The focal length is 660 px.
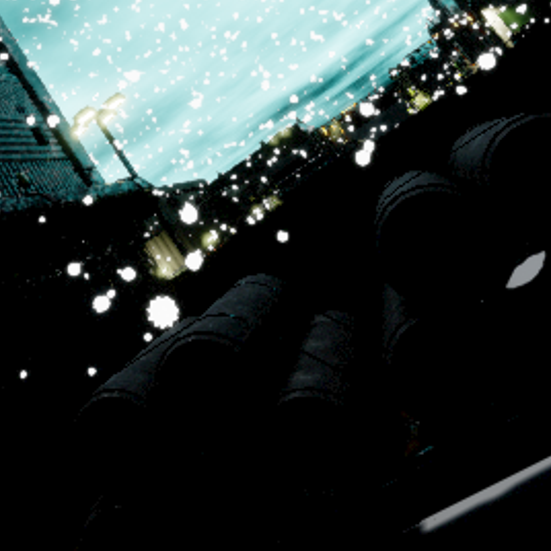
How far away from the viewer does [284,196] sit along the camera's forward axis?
18554 mm

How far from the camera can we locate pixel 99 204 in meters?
14.8

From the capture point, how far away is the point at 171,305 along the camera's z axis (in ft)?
8.46

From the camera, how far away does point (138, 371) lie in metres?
5.83

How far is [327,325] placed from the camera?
6.81 m

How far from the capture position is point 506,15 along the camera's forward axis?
69372 mm

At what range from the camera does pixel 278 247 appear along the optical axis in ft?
40.0
